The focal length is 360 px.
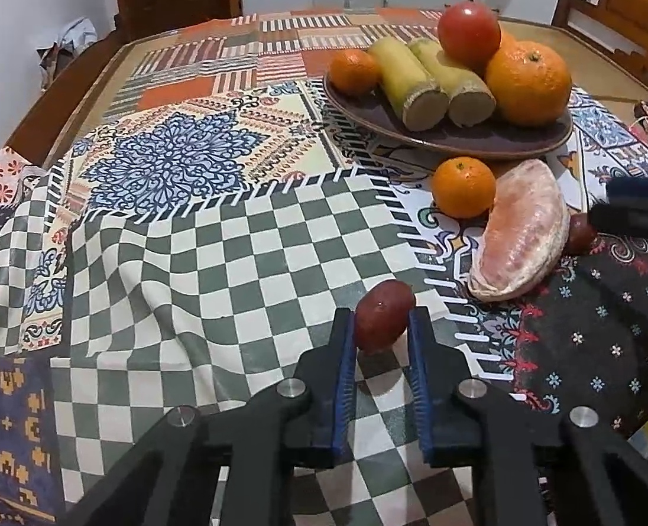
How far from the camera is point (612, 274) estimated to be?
15.2 cm

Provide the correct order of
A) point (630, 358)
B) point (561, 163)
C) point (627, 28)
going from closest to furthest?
point (630, 358), point (561, 163), point (627, 28)

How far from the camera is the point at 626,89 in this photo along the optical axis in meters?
0.788

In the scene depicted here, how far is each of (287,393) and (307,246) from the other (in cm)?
10.6

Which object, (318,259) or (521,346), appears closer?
(521,346)

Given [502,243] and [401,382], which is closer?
[401,382]

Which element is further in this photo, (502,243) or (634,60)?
(634,60)

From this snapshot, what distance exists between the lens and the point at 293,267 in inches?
6.78

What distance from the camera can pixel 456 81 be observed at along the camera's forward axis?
0.209 m

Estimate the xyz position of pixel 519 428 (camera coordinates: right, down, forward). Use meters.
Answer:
(0.039, 0.036, 0.062)

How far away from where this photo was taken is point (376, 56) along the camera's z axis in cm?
24.8

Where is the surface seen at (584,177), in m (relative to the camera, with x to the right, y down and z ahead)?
(0.186, -0.059, 0.208)

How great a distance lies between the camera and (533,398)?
120 millimetres

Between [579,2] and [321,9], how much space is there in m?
1.187

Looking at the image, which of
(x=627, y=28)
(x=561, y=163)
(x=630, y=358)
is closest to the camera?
(x=630, y=358)

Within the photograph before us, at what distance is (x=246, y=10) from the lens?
5.536ft

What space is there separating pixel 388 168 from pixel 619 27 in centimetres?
157.3

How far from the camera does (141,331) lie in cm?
14.9

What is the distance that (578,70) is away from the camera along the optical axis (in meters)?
0.836

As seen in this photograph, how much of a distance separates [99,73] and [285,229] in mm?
1046

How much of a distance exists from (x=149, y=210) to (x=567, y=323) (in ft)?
0.774

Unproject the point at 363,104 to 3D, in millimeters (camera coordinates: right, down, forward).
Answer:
(26, -113, 242)

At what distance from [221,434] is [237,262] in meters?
0.110
